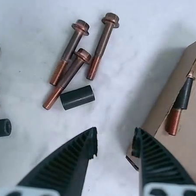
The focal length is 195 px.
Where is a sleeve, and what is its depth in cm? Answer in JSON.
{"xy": [78, 97], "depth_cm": 20.8}
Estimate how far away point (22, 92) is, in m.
0.21
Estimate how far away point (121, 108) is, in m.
0.23
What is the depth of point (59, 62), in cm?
21.3
